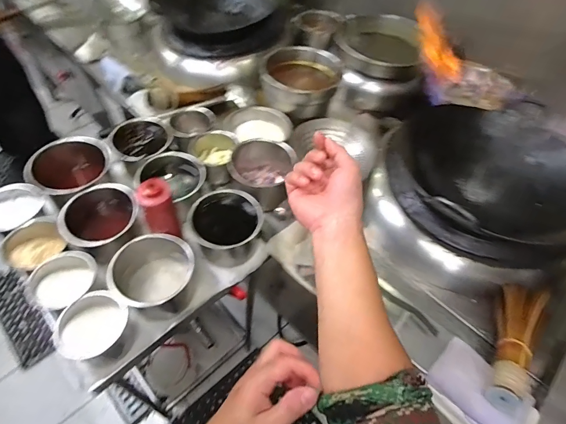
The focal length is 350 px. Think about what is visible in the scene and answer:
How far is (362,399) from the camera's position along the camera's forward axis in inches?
12.02

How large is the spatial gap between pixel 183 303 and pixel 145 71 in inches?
36.89

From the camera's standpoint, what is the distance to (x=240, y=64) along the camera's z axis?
122.0cm

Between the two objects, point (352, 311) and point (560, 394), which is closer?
point (352, 311)

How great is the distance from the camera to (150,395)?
129.1 cm

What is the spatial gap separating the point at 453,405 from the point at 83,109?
2448 millimetres

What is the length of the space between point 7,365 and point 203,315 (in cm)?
80.5

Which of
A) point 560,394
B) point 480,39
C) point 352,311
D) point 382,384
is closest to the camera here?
point 382,384

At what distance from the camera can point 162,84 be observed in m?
1.265

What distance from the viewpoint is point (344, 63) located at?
4.230ft

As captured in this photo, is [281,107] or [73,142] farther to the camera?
[281,107]

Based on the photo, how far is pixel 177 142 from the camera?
3.016ft

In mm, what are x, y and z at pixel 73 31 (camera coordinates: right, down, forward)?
(-847, -730, 1357)

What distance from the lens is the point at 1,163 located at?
5.863 feet

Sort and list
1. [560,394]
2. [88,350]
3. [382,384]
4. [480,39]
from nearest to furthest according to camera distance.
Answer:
[382,384], [88,350], [560,394], [480,39]

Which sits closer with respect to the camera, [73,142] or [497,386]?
[497,386]

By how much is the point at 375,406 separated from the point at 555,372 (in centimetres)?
63.4

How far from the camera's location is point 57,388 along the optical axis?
4.259 ft

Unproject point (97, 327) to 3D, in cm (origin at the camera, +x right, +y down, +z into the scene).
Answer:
(-34.0, 21.0, 61.1)

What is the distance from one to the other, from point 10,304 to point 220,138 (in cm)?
134.2

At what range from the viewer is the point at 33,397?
4.186 ft

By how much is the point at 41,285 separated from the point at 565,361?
1.042 meters

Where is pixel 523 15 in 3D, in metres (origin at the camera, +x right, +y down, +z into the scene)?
(0.747, -0.613, 1.127)
